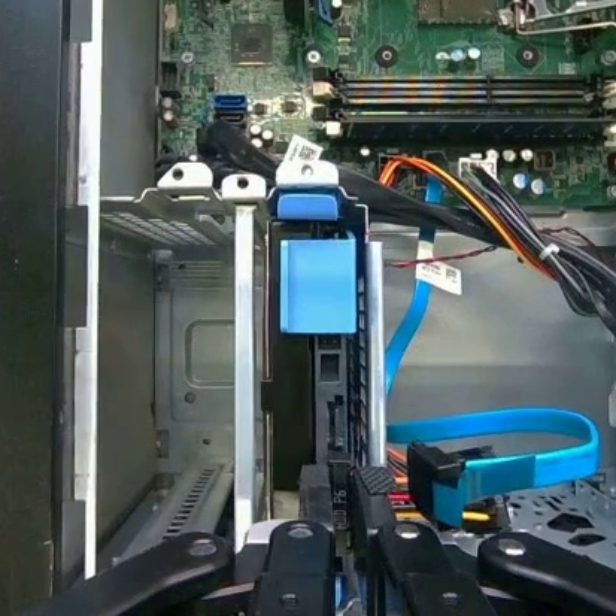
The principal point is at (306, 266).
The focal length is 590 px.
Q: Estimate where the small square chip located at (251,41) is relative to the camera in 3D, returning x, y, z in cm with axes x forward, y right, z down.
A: (31.5, -2.9, -12.1)
